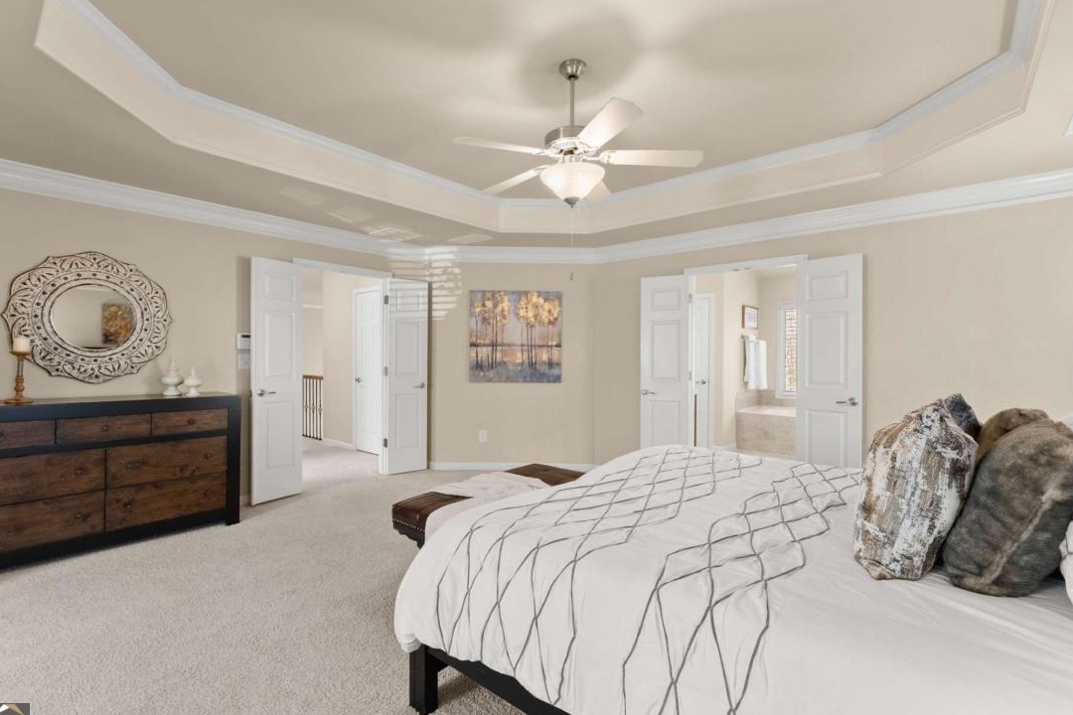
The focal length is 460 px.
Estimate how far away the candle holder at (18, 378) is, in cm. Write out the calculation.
Endpoints: (17, 352), (17, 405)
True size ≈ 30.1 cm
Size in the image = 405 - 352 = 53 px
Distance from the camera = focal length · true size / size in the image = 460 · 30.1 / 53 = 261.2 cm
